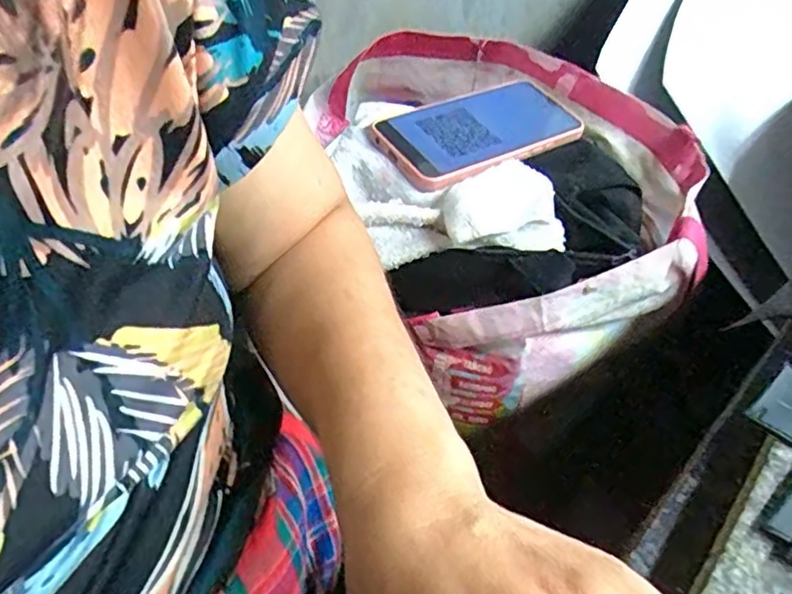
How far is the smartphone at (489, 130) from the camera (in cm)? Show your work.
Edges: (390, 161), (560, 103)
Physical span parallel to the image plane ~ 13.8 cm
Span in pixels = sqrt((560 - 390)**2 + (161 - 103)**2) = 180 px
Focal length ~ 620 px
Distance = focal length * physical span / span in pixels = 620 * 13.8 / 180 = 47.5 cm
